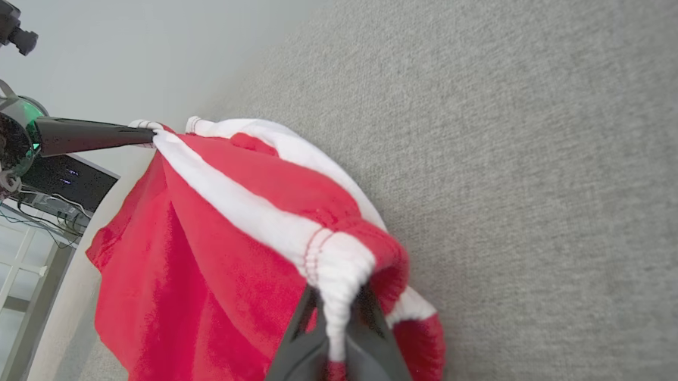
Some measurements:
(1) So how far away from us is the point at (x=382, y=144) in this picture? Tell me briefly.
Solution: 16.3 cm or so.
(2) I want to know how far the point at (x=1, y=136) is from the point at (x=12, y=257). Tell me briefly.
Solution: Somewhere around 224.0 cm.
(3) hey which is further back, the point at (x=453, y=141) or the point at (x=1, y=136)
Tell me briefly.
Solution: That's the point at (x=1, y=136).
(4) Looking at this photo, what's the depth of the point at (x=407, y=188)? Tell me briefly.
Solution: 14.0 cm from the camera.
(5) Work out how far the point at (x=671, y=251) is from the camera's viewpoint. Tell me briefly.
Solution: 8.0 cm, roughly.
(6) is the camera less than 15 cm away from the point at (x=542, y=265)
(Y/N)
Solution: Y.
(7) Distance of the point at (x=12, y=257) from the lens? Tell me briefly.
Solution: That's 187.9 cm.
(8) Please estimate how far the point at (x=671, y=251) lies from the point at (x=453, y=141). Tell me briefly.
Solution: That's roughly 7.2 cm.
